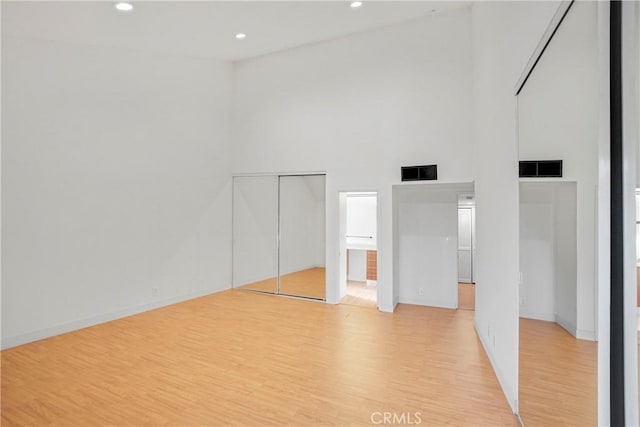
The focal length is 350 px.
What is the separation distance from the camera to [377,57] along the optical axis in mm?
6102

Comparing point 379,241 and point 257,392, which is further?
point 379,241

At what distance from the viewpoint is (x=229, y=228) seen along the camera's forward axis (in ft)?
24.8

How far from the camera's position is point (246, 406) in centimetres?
304

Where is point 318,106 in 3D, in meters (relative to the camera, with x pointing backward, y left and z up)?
(-6.62, 0.03, 2.00)

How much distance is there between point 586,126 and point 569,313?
0.91m

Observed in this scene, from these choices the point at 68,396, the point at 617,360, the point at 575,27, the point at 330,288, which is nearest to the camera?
the point at 617,360

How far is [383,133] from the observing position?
6023 mm

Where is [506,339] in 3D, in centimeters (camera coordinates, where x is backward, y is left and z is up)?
(-316, -167, -113)

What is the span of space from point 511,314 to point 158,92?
612 cm

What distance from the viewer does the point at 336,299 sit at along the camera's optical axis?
6.44m

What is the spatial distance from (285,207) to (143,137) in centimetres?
287

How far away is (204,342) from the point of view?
14.9 feet

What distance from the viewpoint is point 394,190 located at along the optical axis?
6.04 meters

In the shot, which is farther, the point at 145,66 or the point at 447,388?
the point at 145,66

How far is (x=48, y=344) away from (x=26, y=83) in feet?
10.9

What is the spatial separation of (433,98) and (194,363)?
506cm

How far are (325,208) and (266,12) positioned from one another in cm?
326

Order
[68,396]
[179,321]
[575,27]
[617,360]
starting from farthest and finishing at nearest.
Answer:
[179,321] > [68,396] > [575,27] > [617,360]

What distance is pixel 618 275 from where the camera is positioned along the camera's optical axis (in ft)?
4.59

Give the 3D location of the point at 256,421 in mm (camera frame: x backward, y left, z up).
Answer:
(-2812, 505, -1656)

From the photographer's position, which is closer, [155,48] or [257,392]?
[257,392]

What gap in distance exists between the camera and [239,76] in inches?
294
